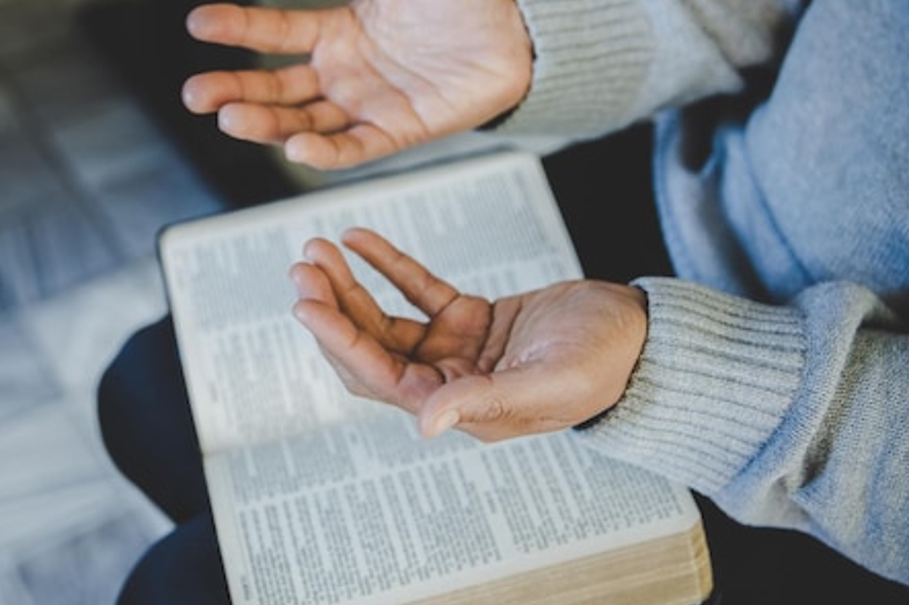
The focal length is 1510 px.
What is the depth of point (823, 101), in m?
0.518
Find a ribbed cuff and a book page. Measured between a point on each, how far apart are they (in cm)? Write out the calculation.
Ribbed cuff: pixel (704, 384), depth ≈ 48.2 cm
Book page: pixel (415, 515), depth ≈ 50.9 cm
Gap across the image ≈ 10.1 cm
Depth gap = 50.9 − 48.2 = 2.7 cm
Total distance = √(gap across the image² + depth gap²) = √(10.1² + 2.7²) = 10.5 cm
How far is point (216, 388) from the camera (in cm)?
54.6
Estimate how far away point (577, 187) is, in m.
0.613
